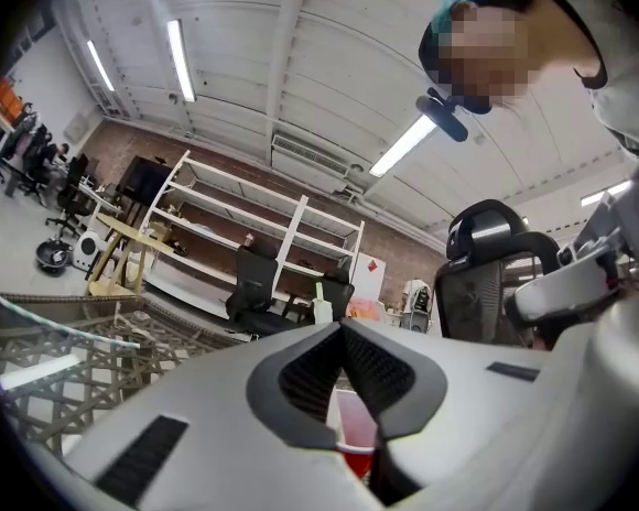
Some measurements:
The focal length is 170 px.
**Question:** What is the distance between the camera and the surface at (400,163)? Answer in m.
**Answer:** 1.656 meters, roughly.

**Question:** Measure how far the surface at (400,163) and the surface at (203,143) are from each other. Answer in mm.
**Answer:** Somewhere around 3160 millimeters.

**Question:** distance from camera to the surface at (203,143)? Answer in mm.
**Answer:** The camera is 2195 millimeters from the surface at (203,143).

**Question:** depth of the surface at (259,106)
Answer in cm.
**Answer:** About 163.2 centimeters.

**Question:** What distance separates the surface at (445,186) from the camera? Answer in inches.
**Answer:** Its depth is about 79.8 inches.

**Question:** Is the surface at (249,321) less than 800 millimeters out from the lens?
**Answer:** no

